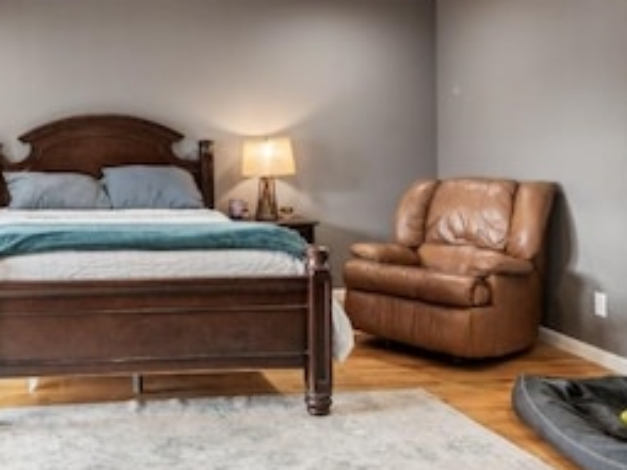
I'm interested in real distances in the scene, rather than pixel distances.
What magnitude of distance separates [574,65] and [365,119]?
1672 millimetres

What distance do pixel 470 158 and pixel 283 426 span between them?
307cm

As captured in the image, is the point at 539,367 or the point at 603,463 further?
the point at 539,367

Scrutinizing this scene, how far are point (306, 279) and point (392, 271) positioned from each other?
1151mm

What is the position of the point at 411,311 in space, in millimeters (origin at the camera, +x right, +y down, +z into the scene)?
(512, 412, 4684)

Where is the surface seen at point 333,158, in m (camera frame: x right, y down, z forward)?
(0.12, -0.61, 6.05)

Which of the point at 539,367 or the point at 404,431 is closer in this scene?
the point at 404,431

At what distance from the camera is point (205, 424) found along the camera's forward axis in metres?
3.48

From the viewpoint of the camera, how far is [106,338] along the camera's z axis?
3.41m

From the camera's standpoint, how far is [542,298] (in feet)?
17.4

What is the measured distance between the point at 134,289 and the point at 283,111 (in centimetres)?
280

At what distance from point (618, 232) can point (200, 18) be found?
3.05 metres

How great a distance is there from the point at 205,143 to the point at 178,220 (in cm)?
114

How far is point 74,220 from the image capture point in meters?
4.52

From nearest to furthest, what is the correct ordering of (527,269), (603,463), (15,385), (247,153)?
(603,463), (15,385), (527,269), (247,153)

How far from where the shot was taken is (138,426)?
339 centimetres

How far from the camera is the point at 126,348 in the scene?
3446mm

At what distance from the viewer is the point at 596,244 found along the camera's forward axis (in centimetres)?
485

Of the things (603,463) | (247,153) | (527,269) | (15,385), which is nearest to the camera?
(603,463)

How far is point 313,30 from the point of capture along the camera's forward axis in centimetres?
588

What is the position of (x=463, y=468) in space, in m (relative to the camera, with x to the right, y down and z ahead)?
(0.52, 0.87, 3.25)

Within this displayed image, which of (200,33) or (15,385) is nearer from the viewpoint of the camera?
(15,385)

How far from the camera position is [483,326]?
4.55 metres
